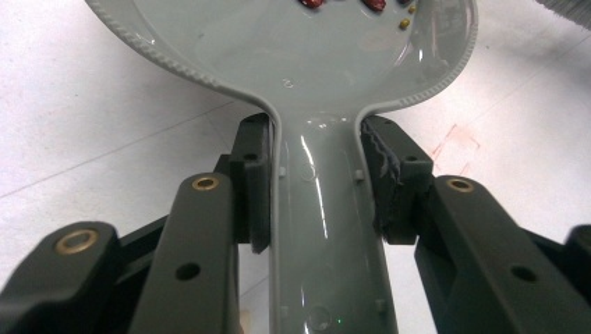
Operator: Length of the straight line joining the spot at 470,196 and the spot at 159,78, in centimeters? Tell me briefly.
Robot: The distance from the spot at 470,196 to the spot at 159,78 is 17 cm.
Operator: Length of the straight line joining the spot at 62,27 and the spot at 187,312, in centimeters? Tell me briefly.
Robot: The distance from the spot at 62,27 to the spot at 187,312 is 20 cm.
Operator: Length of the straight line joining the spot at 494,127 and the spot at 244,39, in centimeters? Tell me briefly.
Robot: The distance from the spot at 494,127 to the spot at 244,39 is 20 cm.
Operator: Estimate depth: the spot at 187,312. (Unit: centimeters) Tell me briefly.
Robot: Along the camera's viewing axis, the spot at 187,312 is 5 cm out.
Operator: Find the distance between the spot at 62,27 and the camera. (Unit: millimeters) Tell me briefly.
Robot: The spot at 62,27 appears at a camera distance of 168 mm.
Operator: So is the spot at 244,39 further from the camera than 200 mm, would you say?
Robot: nope
